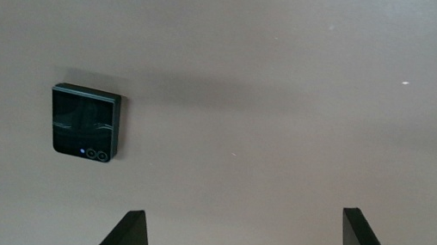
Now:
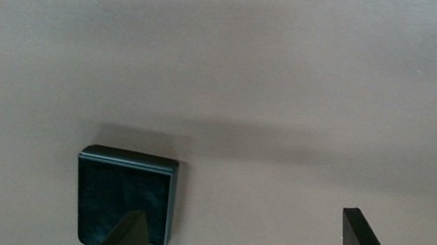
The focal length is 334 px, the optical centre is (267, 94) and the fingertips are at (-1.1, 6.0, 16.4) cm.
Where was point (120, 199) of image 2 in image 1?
[80, 119]
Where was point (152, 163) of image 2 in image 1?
[102, 95]
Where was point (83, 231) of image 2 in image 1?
[57, 142]
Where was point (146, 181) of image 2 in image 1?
[96, 107]
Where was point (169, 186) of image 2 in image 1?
[113, 111]
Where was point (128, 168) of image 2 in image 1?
[85, 97]
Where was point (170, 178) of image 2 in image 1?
[113, 105]
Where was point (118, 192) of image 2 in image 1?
[79, 114]
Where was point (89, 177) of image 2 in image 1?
[60, 103]
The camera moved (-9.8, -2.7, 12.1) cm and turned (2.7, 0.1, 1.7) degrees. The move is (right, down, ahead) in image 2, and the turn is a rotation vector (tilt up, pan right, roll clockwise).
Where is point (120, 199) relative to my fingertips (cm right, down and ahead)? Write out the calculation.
In image 1: (80, 119)
Lens distortion: small
Corrected for the turn = (80, 119) rotated by (-2.7, -0.1, -1.7) degrees = (79, 141)
Parallax in y = 141 - 199 = -58 px
Pixels from centre = 141 - 94 = 47 px
Depth = (focal length * move down - pixels from centre * move ahead) / parallax = (334 * (-2.7) - 47 * 12.1) / (-58) = (-901.8 - 568.7) / (-58) = -1470.5 / (-58) = 25.4 cm
Right of the camera: about -11.2 cm
Down from the camera: about 8.1 cm
From the fingertips = (right, down, depth) - fingertips = (-11.2, 8.1, 25.4) - (-1.1, 6.0, 16.4) = (-10.1, 2.1, 9.0) cm
Is that point where the fingertips would close? no
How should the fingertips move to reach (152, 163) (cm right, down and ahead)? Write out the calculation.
In image 1: (102, 95)
Lens distortion: small
Corrected for the turn = (102, 95) rotated by (-2.7, -0.1, -1.7) degrees = (101, 116)
Parallax in x = 101 - 152 = -51 px
Pixels from centre = 101 - 267 = -166 px
Depth = (focal length * move right - pixels from centre * move ahead) / parallax = (334 * (-9.8) - (-166) * 12.1) / (-51) = (-3273.2 - (-2008.6)) / (-51) = -1264.6 / (-51) = 24.8 cm
Right of the camera = (x - centre x) * depth / focal length = (152 - 267) * 24.8 / 334 = -8.5 cm
Down from the camera = (y - centre y) * depth / focal length = (163 - 94) * 24.8 / 334 = 5.1 cm
From the fingertips = (right, down, depth) - fingertips = (-8.5, 5.1, 24.8) - (-1.1, 6.0, 16.4) = (-7.4, -0.9, 8.4) cm
Is that point where the fingertips would close? no
